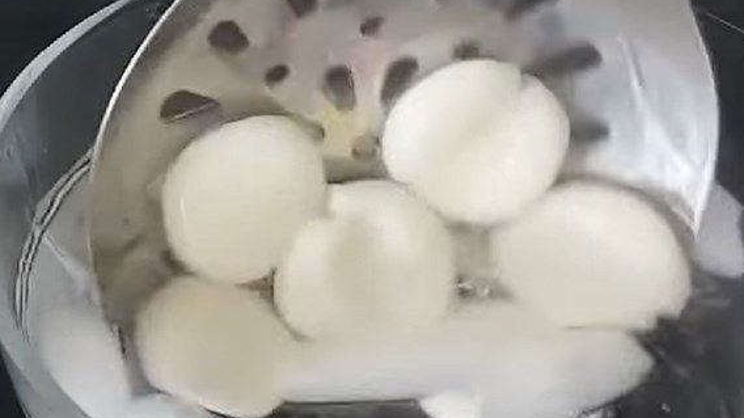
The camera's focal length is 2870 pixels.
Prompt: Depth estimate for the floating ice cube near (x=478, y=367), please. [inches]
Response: It's 20.2 inches away.

